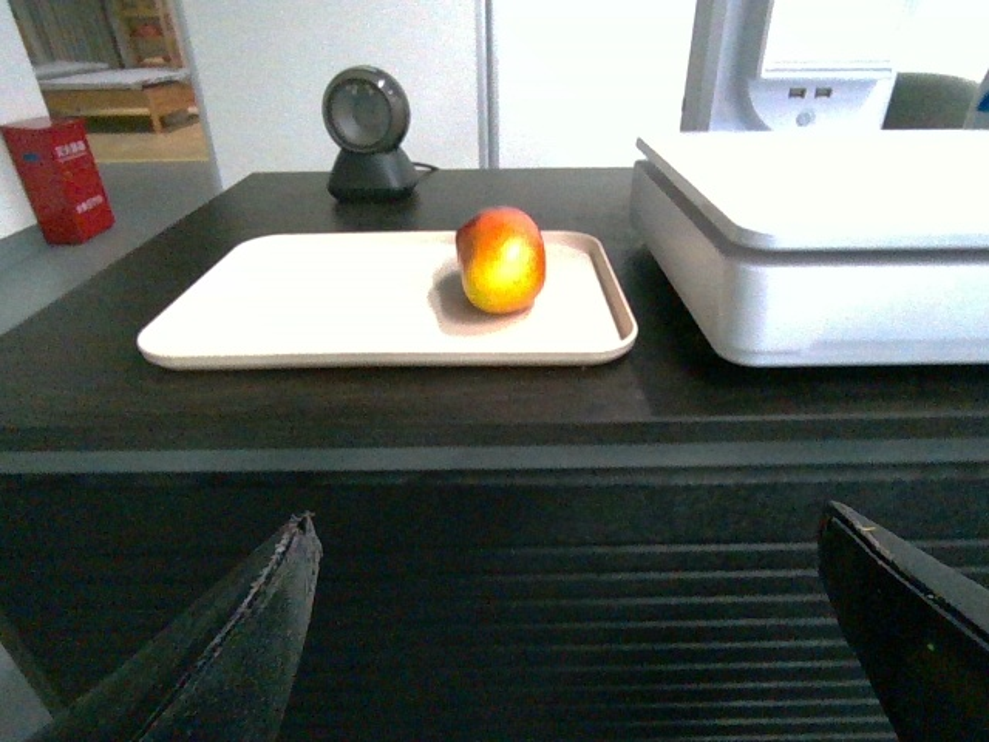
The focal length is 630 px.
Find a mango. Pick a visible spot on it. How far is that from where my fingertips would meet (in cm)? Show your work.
Where the fingertips would meet: pixel (562, 525), depth ~ 10.0 cm
Mango: pixel (502, 257), depth ~ 39.3 cm
Forward = object depth - fingertip depth = 39.3 - 10.0 = 29.3 cm
Right of the fingertips ~ -1.2 cm
Down from the fingertips ~ -10.3 cm
Distance = sqrt(forward**2 + right**2 + down**2) = sqrt(29.3**2 + (-1.2)**2 + (-10.3)**2) = 31.1 cm
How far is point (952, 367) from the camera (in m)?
0.347
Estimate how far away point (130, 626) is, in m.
0.378
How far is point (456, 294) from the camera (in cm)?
45.1
